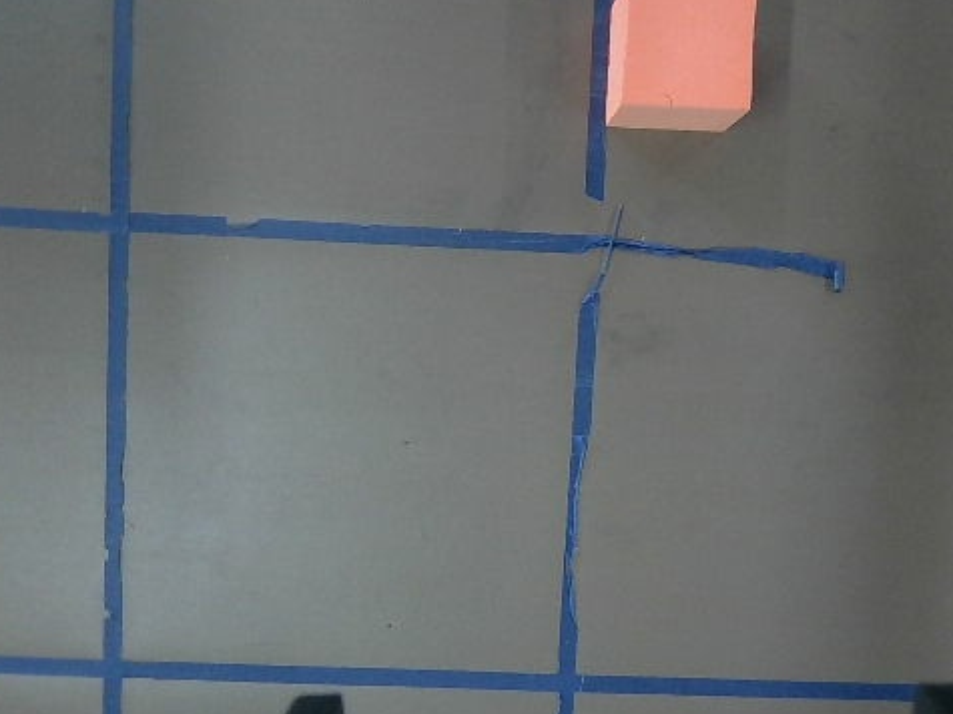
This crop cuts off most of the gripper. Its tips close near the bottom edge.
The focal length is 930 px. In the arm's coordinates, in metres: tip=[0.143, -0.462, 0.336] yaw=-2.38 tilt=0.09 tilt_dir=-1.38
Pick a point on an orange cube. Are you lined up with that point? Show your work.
Orange cube: pixel (681, 61)
Spot straight below the gripper: (551, 468)
Gap right in the picture ≈ 0.062 m
Gap up in the picture ≈ 0.194 m
Picture right, in the arm's axes = (cos(yaw), sin(yaw)) = (cos(-2.38), sin(-2.38)) = (-0.724, -0.690)
Picture up, in the arm's axes = (-sin(yaw), cos(yaw)) = (0.690, -0.724)
Move = gap right * picture right + gap up * picture up = 0.062 * (-0.724, -0.690) + 0.194 * (0.690, -0.724) = (0.089, -0.183) m
New position = tip + move = (0.143, -0.462) + (0.089, -0.183) = (0.232, -0.645) m
Distance to move = sqrt(0.089^2 + (-0.183)^2) = 0.203 m
Lined up (within 0.02 m)? 0.203 >= 0.02, so no
